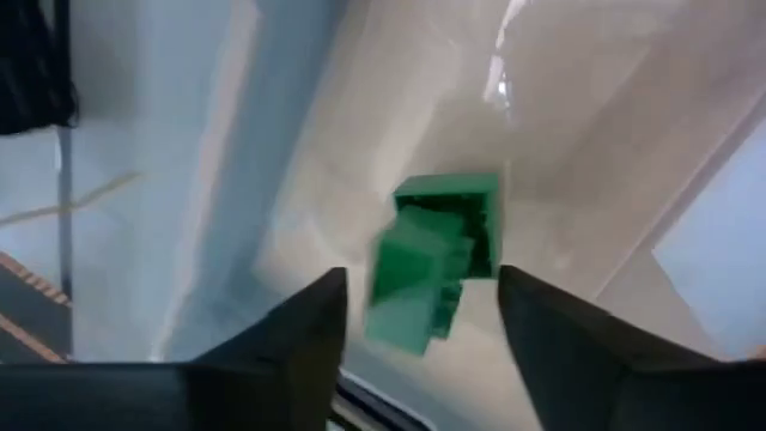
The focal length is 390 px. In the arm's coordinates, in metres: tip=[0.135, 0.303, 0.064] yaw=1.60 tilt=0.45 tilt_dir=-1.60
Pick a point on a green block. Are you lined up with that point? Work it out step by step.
Green block: pixel (432, 259)
Spot straight below the gripper: (422, 286)
Error right in the picture ≈ 0.004 m
Error up in the picture ≈ 0.011 m
Picture right, in the arm's axes = (cos(yaw), sin(yaw)) = (cos(1.60), sin(1.60)) = (-0.029, 1.000)
Picture up, in the arm's axes = (-sin(yaw), cos(yaw)) = (-1.000, -0.029)
Move = error right · picture right + error up · picture up = 0.004 · (-0.029, 1.000) + 0.011 · (-1.000, -0.029) = (-0.011, 0.004) m
Target = tip + move = (0.135, 0.303) + (-0.011, 0.004) = (0.124, 0.307) m
Distance to move = √((-0.011)² + 0.004²) = 0.012 m
Lined up (within 0.02 m)? 0.012 < 0.02, so yes
